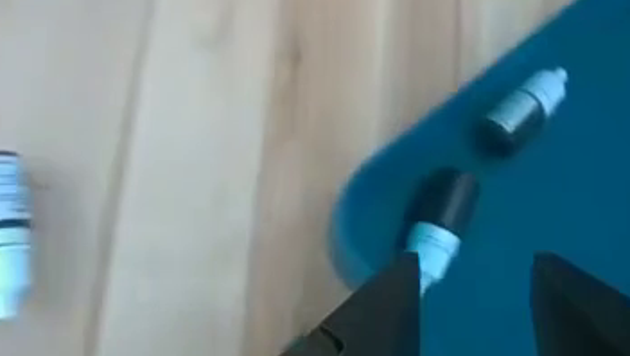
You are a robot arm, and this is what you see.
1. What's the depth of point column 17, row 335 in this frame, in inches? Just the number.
7.6
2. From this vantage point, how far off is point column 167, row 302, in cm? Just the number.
20.3
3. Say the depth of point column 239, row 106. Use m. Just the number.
0.221
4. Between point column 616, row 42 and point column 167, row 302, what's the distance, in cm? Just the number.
22.3
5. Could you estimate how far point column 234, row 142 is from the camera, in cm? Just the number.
21.8
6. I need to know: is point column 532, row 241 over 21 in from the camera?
No.
